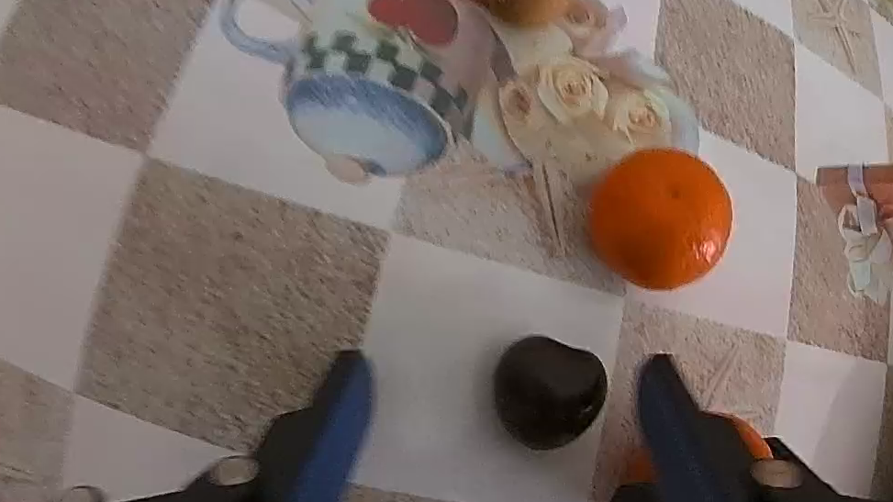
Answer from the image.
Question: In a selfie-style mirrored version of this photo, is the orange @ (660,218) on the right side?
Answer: no

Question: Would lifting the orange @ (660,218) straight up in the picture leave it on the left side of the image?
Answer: no

